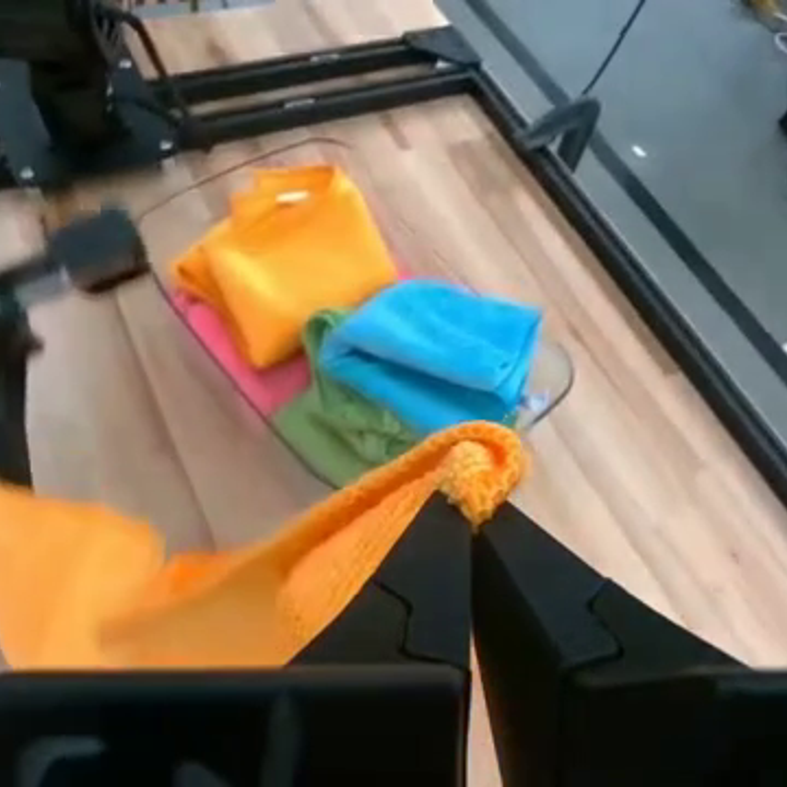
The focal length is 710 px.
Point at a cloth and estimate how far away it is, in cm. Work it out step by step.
Location: (291, 261)
Edge pixels: (214, 307), (363, 201)
Size in pixels = √((363 − 214)² + (307 − 201)²) = 183 px
Actual size ≈ 11.7 cm
Depth = focal length × actual size / size in pixels = 710 × 11.7 / 183 = 45.4 cm
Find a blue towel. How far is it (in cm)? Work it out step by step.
Location: (431, 348)
Edge pixels: (332, 330), (524, 384)
Size in pixels = √((524 − 332)² + (384 − 330)²) = 199 px
Actual size ≈ 10.9 cm
Depth = focal length × actual size / size in pixels = 710 × 10.9 / 199 = 38.9 cm
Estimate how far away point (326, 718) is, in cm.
3.5
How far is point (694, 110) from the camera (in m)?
2.20
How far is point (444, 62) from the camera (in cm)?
70.8
